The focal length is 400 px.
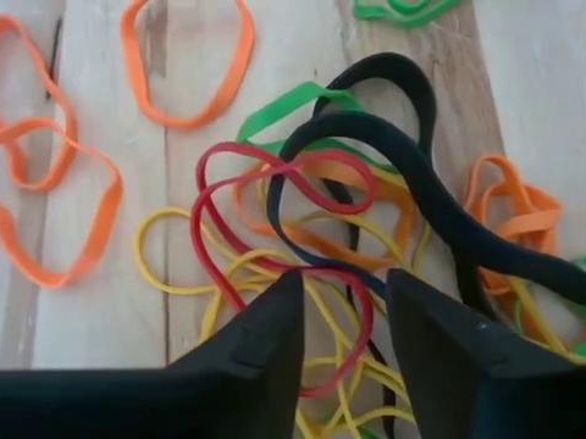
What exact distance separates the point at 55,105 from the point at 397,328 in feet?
0.508

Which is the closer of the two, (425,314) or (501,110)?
(425,314)

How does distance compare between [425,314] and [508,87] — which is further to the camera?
[508,87]

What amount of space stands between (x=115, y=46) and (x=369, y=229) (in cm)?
13.0

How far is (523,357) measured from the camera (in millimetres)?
60

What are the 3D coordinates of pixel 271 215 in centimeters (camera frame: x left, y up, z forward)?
(0.7, 0.2, 13.9)

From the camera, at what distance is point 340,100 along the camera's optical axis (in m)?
0.147

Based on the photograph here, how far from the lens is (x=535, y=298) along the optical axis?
13.4 centimetres

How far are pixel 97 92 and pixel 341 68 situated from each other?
10.0 cm

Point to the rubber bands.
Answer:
(291, 244)

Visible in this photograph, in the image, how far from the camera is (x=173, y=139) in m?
0.157

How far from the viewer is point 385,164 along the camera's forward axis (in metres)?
0.144

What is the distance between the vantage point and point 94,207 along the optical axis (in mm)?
150

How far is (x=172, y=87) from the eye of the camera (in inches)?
6.40

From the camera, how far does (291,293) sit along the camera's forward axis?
8.8 cm

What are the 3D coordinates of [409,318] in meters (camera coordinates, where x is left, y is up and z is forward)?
(-0.026, -0.022, 0.087)

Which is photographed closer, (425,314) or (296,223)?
(425,314)

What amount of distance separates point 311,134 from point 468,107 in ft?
0.234
